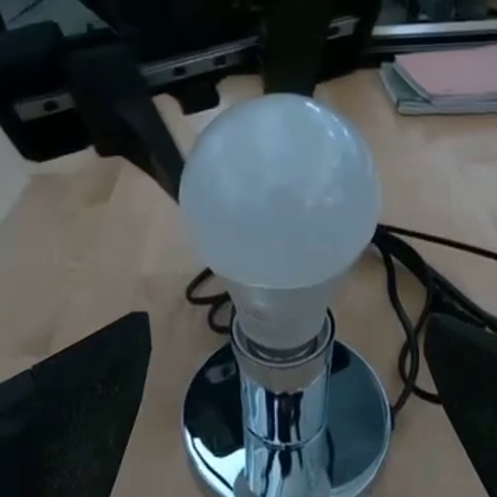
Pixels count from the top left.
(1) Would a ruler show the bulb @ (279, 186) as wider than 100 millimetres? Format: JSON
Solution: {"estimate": false}
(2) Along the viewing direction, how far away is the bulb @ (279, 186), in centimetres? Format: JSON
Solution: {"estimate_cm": 11.0}
